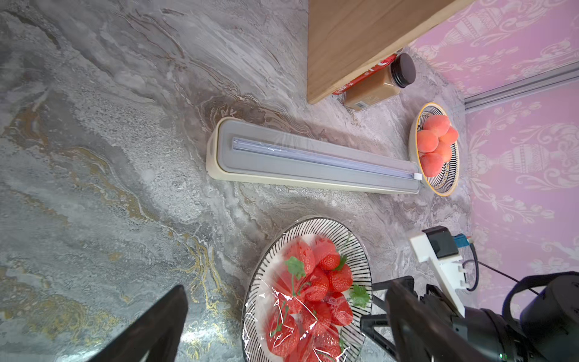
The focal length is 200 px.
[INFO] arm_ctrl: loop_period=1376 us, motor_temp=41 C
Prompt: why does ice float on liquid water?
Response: Ice is less dense than liquid water because its molecules are spaced further apart in the crystal.

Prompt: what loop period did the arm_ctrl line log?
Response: 1376 us

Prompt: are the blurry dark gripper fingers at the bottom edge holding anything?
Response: No, the fingers are open and not gripping anything.

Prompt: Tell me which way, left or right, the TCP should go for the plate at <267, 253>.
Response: left

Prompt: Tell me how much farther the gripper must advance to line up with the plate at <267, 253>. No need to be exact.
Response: 5in

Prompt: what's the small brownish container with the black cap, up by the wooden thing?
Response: It's a small jar with a black lid and brown contents.

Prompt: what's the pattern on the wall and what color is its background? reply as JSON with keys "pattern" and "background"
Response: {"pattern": "floral", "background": "pink"}

